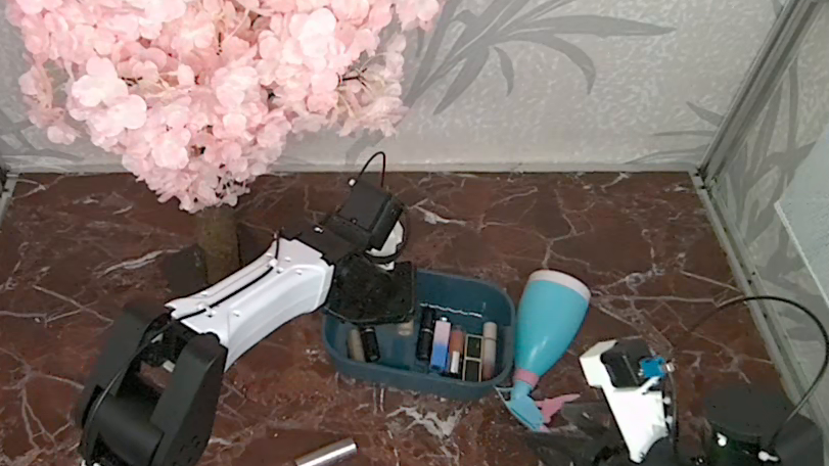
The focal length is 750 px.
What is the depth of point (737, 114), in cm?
116.3
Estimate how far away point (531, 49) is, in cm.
111.0
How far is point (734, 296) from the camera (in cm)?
108.2
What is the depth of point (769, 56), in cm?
107.7
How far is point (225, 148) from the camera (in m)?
0.739
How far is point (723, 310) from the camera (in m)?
1.064
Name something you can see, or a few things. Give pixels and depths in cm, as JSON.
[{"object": "silver mascara cap", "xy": [338, 453], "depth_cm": 91.0}, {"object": "pink cherry blossom tree", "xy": [201, 6], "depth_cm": 68.0}]
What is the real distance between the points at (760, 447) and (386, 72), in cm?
46.7
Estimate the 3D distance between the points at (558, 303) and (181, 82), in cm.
60.6
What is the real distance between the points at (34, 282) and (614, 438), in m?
0.823
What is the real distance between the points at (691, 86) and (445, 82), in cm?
38.1
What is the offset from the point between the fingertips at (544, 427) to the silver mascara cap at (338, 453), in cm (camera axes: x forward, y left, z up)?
20.6, 18.7, -8.3
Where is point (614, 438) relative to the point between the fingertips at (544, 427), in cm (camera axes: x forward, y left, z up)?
-9.9, -2.7, 1.6
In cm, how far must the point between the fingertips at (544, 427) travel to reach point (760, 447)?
21.7
